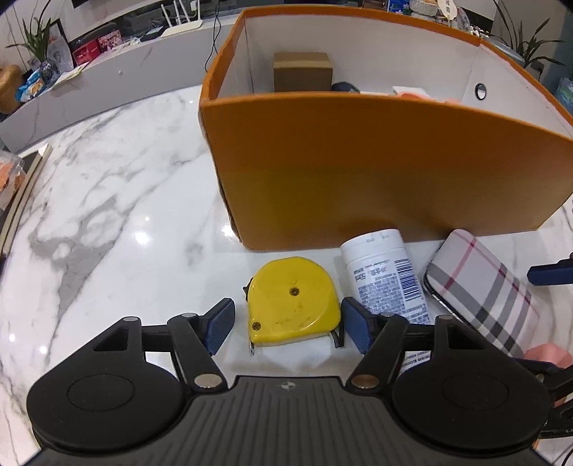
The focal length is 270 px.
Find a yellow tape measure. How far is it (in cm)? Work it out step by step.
Pixel: (292, 303)
Endpoints: (288, 257), (296, 341)
Apparent size = √((296 − 288)² + (341 − 257)²) = 84 px
Actual size ≈ 4.9 cm
Distance from the camera = focal length × actual size ÷ apparent size = 270 × 4.9 ÷ 84 = 15.8 cm
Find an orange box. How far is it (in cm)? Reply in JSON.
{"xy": [376, 172], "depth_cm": 11.8}
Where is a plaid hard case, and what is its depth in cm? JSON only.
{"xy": [484, 290], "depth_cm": 13.8}
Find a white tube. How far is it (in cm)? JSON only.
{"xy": [385, 274], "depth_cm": 14.4}
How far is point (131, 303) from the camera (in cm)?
16.7
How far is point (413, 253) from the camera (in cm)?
17.9
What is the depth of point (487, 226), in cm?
16.6
